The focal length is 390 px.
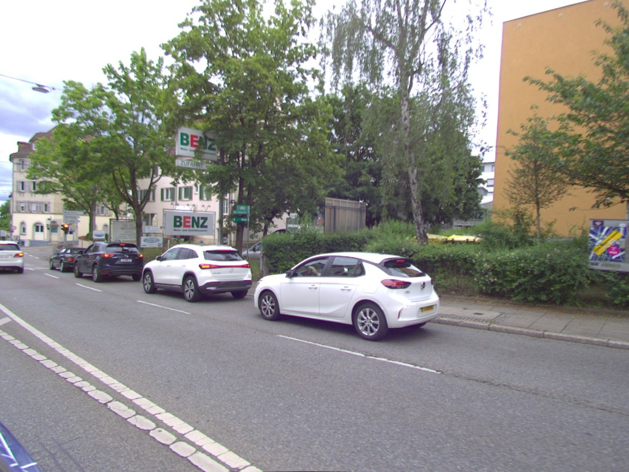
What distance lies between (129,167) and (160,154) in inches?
118

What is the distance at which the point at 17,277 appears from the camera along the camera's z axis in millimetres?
16781

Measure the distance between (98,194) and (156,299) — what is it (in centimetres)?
3202

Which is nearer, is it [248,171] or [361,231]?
[248,171]

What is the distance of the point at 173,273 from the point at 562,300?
999 cm

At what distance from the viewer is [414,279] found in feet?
21.5

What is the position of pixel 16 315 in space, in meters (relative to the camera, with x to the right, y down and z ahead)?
(-6.16, 1.60, 8.03)

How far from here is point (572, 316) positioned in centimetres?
773

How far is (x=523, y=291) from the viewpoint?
910 cm

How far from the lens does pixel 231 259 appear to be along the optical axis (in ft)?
36.6

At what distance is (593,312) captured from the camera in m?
8.02

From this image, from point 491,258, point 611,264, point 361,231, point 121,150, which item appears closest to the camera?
point 611,264

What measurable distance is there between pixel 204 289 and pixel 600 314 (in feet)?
29.7

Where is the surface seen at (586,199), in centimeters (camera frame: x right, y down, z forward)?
(1328, -175, 1937)

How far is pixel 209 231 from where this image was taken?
34.4 metres

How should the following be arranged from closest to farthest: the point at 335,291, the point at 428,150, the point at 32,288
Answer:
the point at 335,291
the point at 428,150
the point at 32,288

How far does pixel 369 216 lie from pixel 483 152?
15.5 metres

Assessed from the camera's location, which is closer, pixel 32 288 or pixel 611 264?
pixel 611 264

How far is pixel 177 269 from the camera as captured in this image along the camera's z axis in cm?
1130

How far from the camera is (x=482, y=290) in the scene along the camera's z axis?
983 cm

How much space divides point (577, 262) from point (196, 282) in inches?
349

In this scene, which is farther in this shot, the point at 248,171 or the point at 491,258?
the point at 248,171

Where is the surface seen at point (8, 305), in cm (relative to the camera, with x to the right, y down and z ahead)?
(-741, 163, 939)
